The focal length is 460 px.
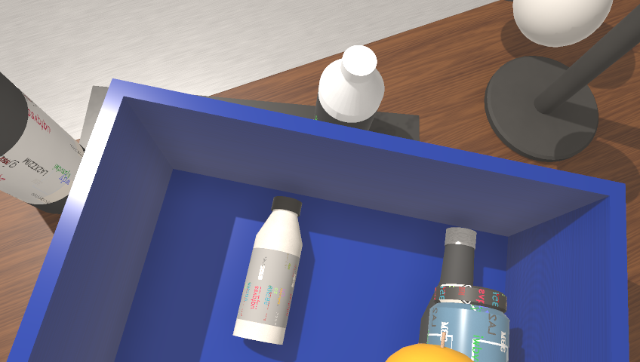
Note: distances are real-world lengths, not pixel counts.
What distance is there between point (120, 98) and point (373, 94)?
8.40 inches

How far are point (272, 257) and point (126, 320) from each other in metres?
0.16

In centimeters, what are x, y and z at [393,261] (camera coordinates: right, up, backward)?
(7.8, -8.5, -49.4)

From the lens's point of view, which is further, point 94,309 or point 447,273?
point 447,273

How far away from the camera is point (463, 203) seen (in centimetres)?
43.4

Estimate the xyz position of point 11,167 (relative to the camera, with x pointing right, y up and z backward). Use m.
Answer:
(-0.242, 0.010, -0.365)

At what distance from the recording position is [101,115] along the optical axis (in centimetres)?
34.1

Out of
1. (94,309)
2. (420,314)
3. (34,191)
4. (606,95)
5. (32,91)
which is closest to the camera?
(94,309)

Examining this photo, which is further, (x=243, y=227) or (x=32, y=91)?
(x=32, y=91)

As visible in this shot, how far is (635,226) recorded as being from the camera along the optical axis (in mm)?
532

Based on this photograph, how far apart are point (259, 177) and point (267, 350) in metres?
0.17

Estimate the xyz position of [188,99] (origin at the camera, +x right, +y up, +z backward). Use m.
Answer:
(-0.099, 0.062, -0.350)

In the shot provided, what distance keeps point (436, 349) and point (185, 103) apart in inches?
9.85

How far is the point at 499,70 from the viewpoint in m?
0.56

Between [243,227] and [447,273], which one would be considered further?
[243,227]

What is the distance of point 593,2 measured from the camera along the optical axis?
1.039 feet

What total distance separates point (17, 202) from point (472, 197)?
457mm

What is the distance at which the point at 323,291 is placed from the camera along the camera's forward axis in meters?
0.48

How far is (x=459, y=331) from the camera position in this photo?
361 millimetres

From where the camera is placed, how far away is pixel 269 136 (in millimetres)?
369

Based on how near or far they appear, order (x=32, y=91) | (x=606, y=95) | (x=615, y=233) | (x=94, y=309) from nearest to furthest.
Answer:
1. (x=615, y=233)
2. (x=94, y=309)
3. (x=606, y=95)
4. (x=32, y=91)

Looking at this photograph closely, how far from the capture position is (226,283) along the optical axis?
18.65 inches

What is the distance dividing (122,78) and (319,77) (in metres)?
0.88
